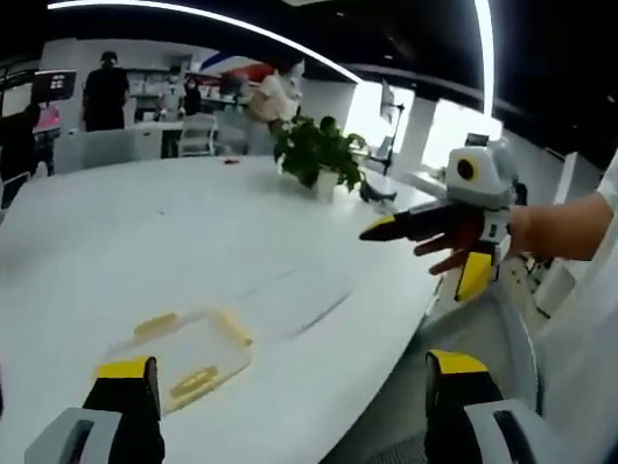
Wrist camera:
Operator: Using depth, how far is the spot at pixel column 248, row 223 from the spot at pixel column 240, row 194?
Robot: Around 21.1 centimeters.
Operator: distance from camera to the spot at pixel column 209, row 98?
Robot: 437.9 centimeters from the camera.
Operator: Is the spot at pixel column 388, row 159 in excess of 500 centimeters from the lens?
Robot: no
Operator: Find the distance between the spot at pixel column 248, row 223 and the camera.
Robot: Depth: 61.0 centimeters.
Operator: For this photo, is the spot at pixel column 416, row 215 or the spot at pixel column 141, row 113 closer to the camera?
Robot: It looks like the spot at pixel column 416, row 215 is nearer.
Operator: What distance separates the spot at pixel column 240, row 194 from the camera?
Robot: It's about 78.0 centimeters away.
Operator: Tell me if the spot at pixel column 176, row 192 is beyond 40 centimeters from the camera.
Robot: yes
